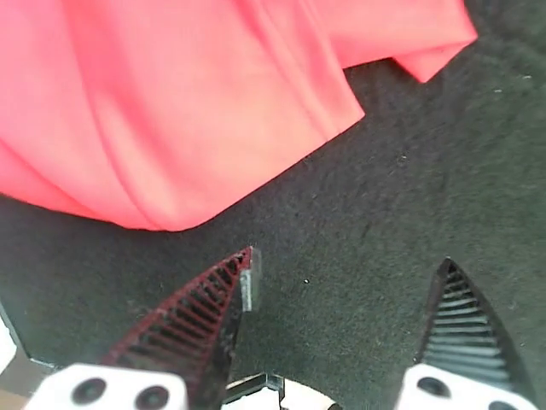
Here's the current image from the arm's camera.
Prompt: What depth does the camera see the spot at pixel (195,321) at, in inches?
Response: 3.8 inches.

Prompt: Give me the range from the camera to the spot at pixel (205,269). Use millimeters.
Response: 213 millimeters.

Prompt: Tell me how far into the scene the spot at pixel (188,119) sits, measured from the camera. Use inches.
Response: 7.0 inches.

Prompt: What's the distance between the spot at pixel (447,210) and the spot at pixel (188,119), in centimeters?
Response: 13.3 centimeters.

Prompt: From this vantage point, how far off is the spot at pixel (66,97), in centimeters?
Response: 17.7 centimeters.

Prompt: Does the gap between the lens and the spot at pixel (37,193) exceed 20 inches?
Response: No.

